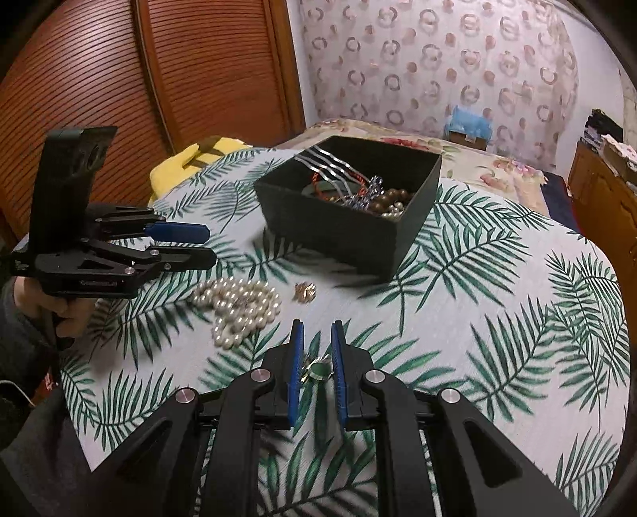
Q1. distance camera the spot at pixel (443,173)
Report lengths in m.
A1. 0.858

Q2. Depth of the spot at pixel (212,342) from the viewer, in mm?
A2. 162

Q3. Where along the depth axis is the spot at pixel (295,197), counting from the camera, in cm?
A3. 17.4

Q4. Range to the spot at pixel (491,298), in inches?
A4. 6.0

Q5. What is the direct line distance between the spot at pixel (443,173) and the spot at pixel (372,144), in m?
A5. 0.818

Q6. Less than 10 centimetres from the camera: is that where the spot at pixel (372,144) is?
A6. no

